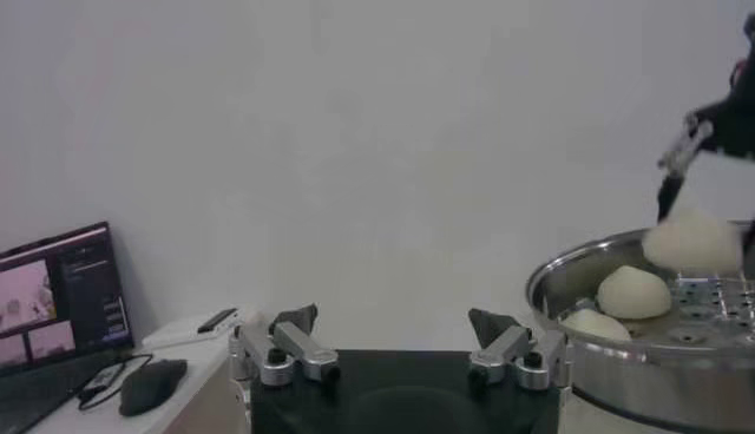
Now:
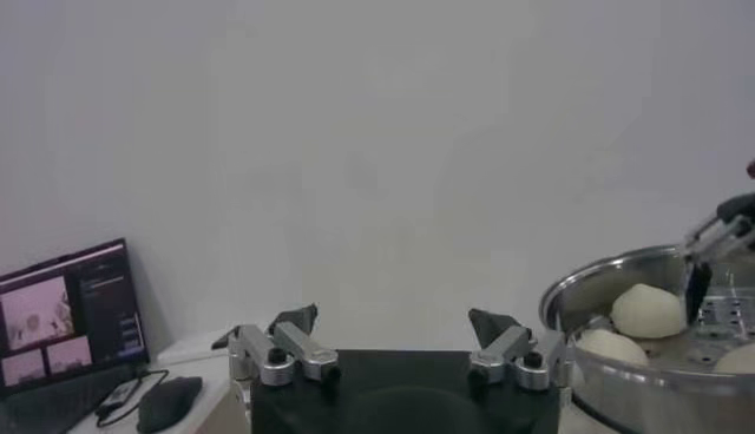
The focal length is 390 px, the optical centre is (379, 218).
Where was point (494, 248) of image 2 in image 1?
[483, 232]
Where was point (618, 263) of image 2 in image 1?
[605, 246]
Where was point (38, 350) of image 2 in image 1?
[19, 335]
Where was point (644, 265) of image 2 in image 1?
[629, 248]
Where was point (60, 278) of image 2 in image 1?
[41, 262]
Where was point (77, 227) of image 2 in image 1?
[58, 209]
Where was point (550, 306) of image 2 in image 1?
[536, 287]
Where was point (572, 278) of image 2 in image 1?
[559, 261]
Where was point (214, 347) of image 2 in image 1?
[199, 331]
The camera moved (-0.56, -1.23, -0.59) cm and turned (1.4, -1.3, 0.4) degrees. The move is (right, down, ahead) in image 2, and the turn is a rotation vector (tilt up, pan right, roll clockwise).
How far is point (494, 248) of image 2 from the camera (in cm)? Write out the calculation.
In image 1: (483, 232)
Lens distortion: small
With the camera's turn undone = (483, 232) rotated by (-1.4, 1.3, -0.4) degrees = (493, 241)
Parallax in y = 241 − 248 = -7 px, too small to triangulate
Depth by eye ≈ 69.1 cm
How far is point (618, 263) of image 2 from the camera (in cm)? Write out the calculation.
In image 1: (605, 246)
Lens distortion: small
With the camera's turn undone = (605, 246) rotated by (-1.4, 1.3, -0.4) degrees = (618, 254)
Parallax in y = 254 − 263 = -9 px, too small to triangulate
Depth by eye ≈ 51.2 cm
